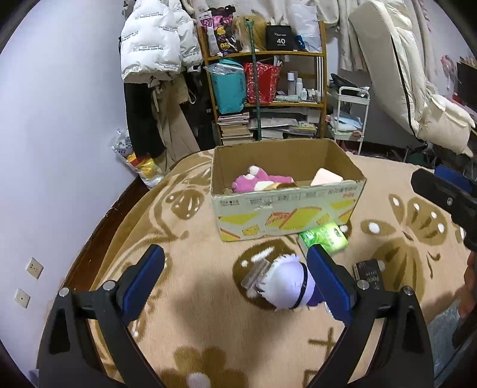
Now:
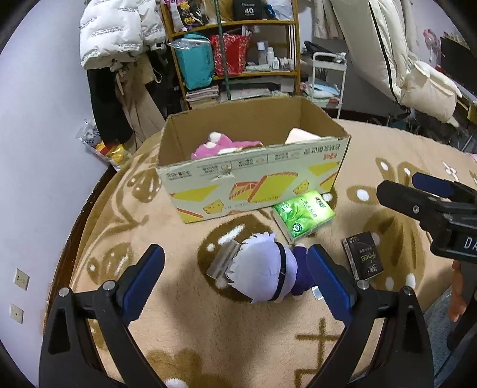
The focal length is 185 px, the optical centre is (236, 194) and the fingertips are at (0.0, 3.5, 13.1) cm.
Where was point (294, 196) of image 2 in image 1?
[316, 226]
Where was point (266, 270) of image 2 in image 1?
[291, 283]
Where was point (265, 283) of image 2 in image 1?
[289, 294]
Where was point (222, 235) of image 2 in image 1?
[255, 254]
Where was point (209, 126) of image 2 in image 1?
[249, 160]
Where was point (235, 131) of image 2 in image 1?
[270, 165]
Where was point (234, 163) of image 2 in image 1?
[274, 198]
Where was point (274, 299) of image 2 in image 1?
[294, 307]
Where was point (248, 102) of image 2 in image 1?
[283, 142]
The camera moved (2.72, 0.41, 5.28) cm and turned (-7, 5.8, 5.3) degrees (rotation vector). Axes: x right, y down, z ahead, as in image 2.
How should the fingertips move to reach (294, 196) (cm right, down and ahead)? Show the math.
Match in image 1: (316, 226)
Lens distortion: small
With the camera's turn undone = (316, 226) rotated by (7, -5.8, -5.3) degrees = (295, 196)
Parallax in x = 295 - 294 = 1 px, too small to triangulate
Depth ≈ 26.6 cm
Right of the camera ≈ 8.7 cm
Down from the camera ≈ 0.3 cm
From the fingertips = (right, down, depth) - fingertips = (8.7, 0.3, 26.6) - (0.0, 3.5, 13.1) = (8.7, -3.2, 13.5) cm
Would the fingertips close on that exact spot? no
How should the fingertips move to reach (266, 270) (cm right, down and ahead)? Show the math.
Match in image 1: (291, 283)
Lens distortion: too large to triangulate
Depth ≈ 16.9 cm
Right of the camera ≈ 3.0 cm
Down from the camera ≈ 7.4 cm
From the fingertips = (right, down, depth) - fingertips = (3.0, 7.4, 16.9) - (0.0, 3.5, 13.1) = (3.0, 3.9, 3.8) cm
Would the fingertips close on that exact spot? no
